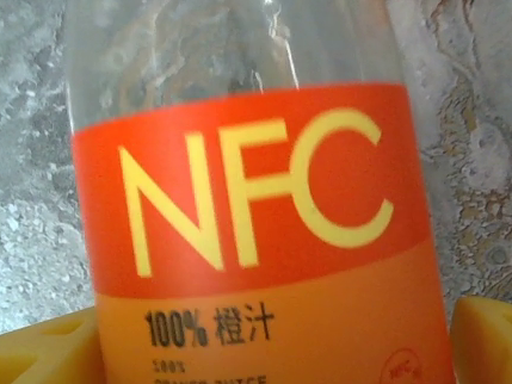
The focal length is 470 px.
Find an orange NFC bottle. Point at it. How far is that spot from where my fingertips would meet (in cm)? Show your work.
Where the fingertips would meet: at (292, 322), depth ≈ 9.3 cm
Orange NFC bottle: at (257, 228), depth ≈ 5.3 cm
Forward = object depth − fingertip depth = 5.3 − 9.3 = -4.0 cm
Right of the fingertips ≈ -0.4 cm
Down from the fingertips ≈ -2.6 cm
Straight-line distance = √(forward² + right² + down²) = √((-4.0)² + (-0.4)² + (-2.6)²) = 4.8 cm
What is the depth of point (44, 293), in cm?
11.3
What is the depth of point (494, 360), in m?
0.075
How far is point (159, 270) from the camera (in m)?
0.056
